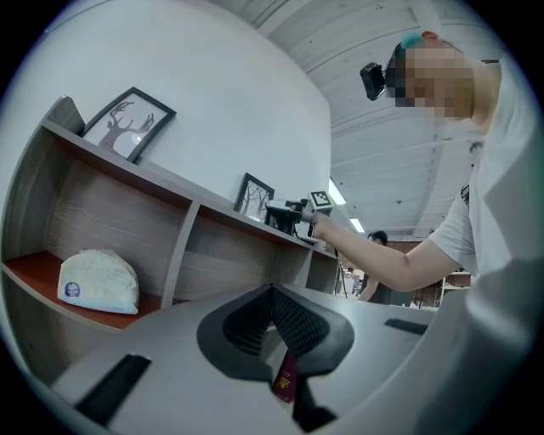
| camera distance difference the spot at 282,161 vs the spot at 244,144 | 0.12 m |
| depth to the spot at 210,174 | 0.30 m |
| more remote of the spot at 236,186 and the spot at 188,258 | the spot at 236,186 |
| the spot at 241,285 depth estimate | 0.35 m |
